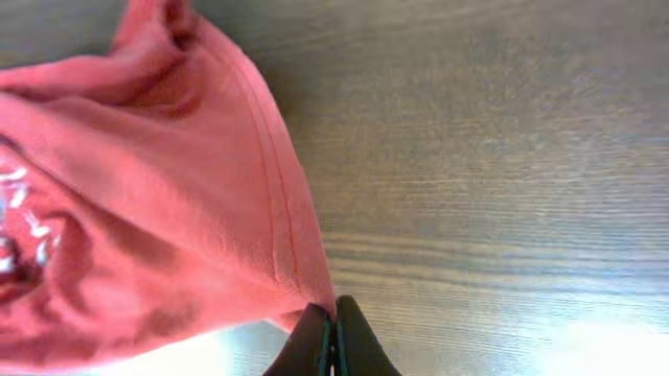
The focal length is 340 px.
Input: Please tell me whether the point at [121, 42] or the point at [460, 66] is farther from the camera.
[a] the point at [121, 42]
[b] the point at [460, 66]
Output: a
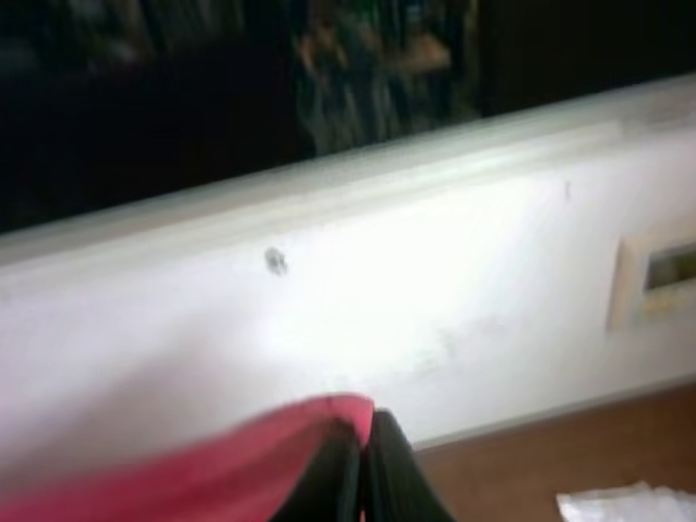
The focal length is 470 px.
Input: Please tell me whether the point at [390, 473] or the point at [22, 32] is farther from the camera.
[a] the point at [390, 473]
[b] the point at [22, 32]
Output: b
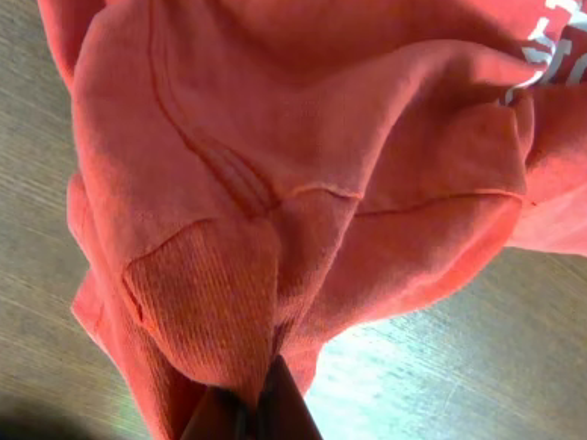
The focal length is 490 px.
Input: Please tell me whether the point at [318, 55] or the point at [416, 386] is farther from the camera.
[a] the point at [318, 55]
[b] the point at [416, 386]
Output: b
